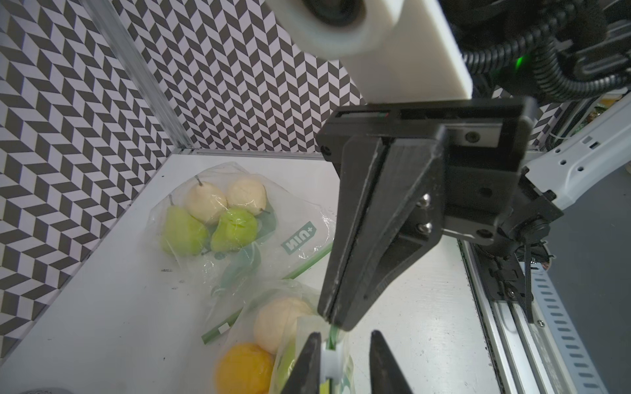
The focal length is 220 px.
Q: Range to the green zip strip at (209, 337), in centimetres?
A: 33.2
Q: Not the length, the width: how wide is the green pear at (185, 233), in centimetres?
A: 7.4
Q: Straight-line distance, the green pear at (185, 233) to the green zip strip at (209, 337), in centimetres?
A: 16.0
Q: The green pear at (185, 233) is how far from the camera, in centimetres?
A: 37.2
